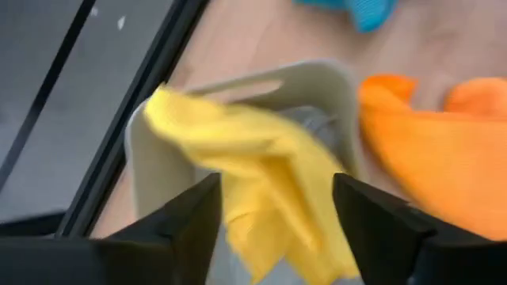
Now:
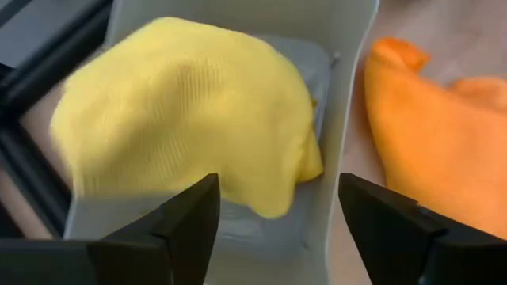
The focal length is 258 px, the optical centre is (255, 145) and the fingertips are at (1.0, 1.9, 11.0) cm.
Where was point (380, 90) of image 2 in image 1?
[383, 135]
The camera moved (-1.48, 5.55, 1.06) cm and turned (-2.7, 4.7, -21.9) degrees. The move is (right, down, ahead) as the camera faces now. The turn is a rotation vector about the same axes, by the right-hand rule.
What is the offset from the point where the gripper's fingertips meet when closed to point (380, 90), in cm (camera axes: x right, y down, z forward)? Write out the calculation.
Match in image 1: (383, 135)
Lens distortion: small
With the camera's turn undone = (383, 135) rotated by (2.7, -4.7, 21.9) degrees = (355, 166)
Parallax in y = 166 - 90 = 76 px
Pixels from centre = 166 - 145 = 21 px
Depth = (focal length * move down - pixels from centre * move ahead) / parallax = (258 * 5.55 - 21 * 1.06) / 76 = (1431.9 - 22.26) / 76 = 1409.64 / 76 = 18.5 cm
Right of the camera = (x - centre x) * depth / focal length = (380 - 255) * 18.5 / 258 = 9.0 cm
Down from the camera = (y - centre y) * depth / focal length = (90 - 145) * 18.5 / 258 = -3.9 cm
Offset = (right, down, depth) - fingertips = (9.0, -3.9, 18.5) - (1.0, 1.9, 11.0) = (8.0, -5.8, 7.5) cm
Between the fingers? no
